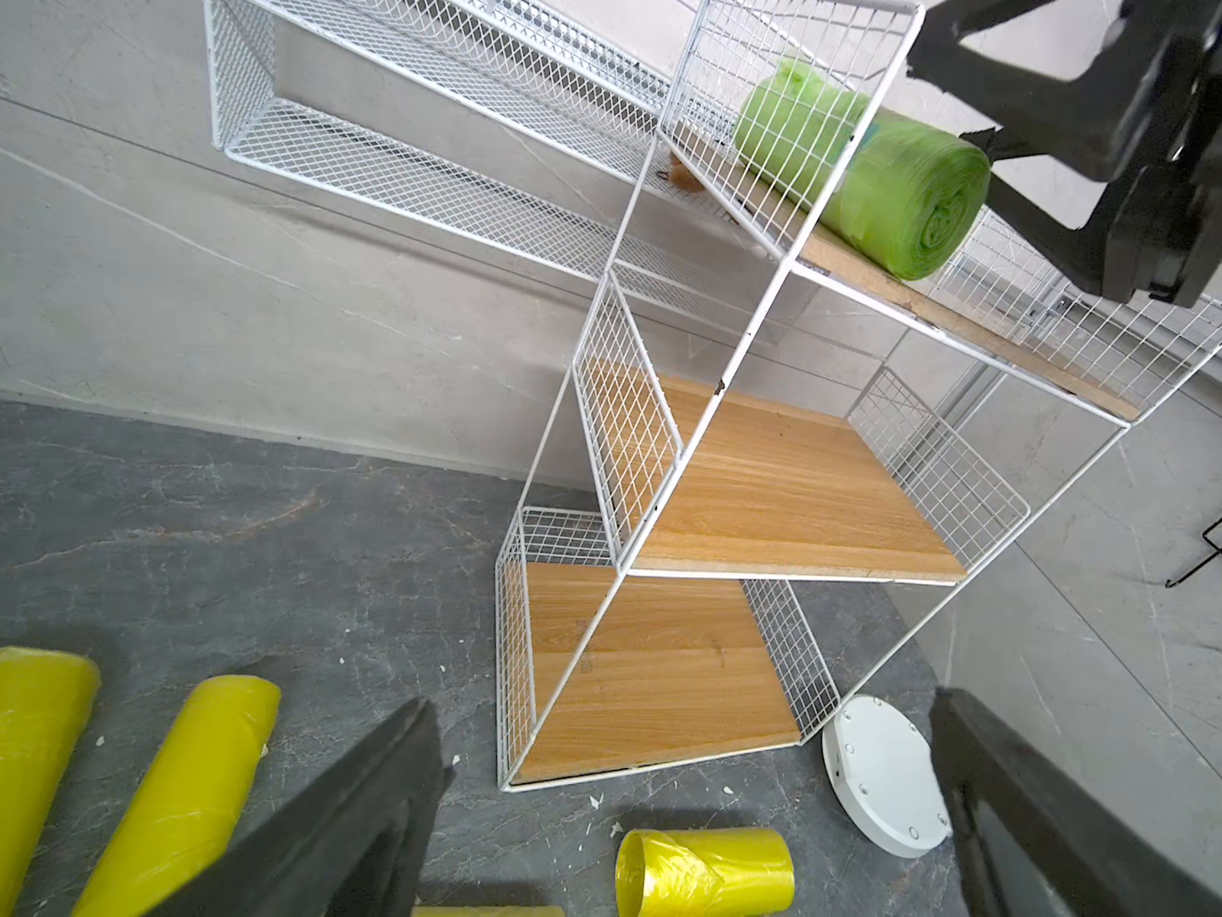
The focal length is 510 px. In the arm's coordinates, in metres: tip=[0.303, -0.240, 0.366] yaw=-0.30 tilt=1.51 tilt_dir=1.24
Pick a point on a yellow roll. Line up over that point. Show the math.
Yellow roll: pixel (708, 873)
Spot straight below the gripper: below the image
Gap right in the image ≈ 0.161 m
Gap up in the image ≈ 0.105 m
Image right, in the arm's axes = (cos(yaw), sin(yaw)) = (cos(-0.30), sin(-0.30)) = (0.955, -0.296)
Image up, in the arm's axes = (-sin(yaw), cos(yaw)) = (0.296, 0.955)
Move = gap right × image right + gap up × image up = 0.161 × (0.955, -0.296) + 0.105 × (0.296, 0.955) = (0.185, 0.053) m
Goal = tip + move = (0.303, -0.240) + (0.185, 0.053) = (0.488, -0.187) m
Distance to move = √(0.185² + 0.053²) = 0.192 m
Lined up already (within 0.02 m)? 0.192 ≥ 0.02, so no
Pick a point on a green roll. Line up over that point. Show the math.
Green roll: pixel (906, 202)
Spot straight below the gripper: below the image
Gap right in the image ≈ 0.046 m
Gap up in the image ≈ 0.155 m
Image right, in the arm's axes = (cos(yaw), sin(yaw)) = (cos(-0.30), sin(-0.30)) = (0.955, -0.296)
Image up, in the arm's axes = (-sin(yaw), cos(yaw)) = (0.296, 0.955)
Move = gap right × image right + gap up × image up = 0.046 × (0.955, -0.296) + 0.155 × (0.296, 0.955) = (0.090, 0.134) m
Goal = tip + move = (0.303, -0.240) + (0.090, 0.134) = (0.393, -0.106) m
Distance to move = √(0.090² + 0.134²) = 0.161 m
Lined up already (within 0.02 m)? 0.161 ≥ 0.02, so no
